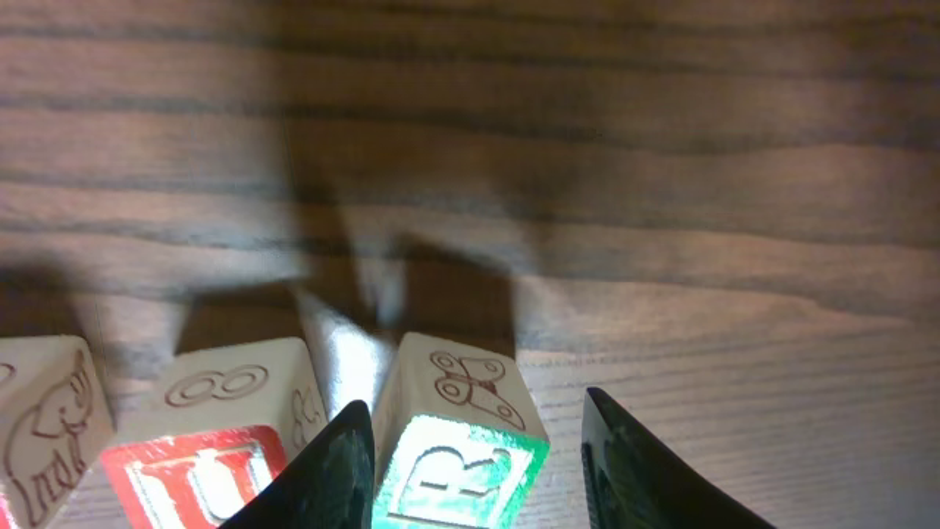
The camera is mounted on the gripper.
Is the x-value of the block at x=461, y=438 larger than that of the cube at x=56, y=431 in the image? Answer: Yes.
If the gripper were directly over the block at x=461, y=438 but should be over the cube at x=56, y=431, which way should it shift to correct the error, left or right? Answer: Left.
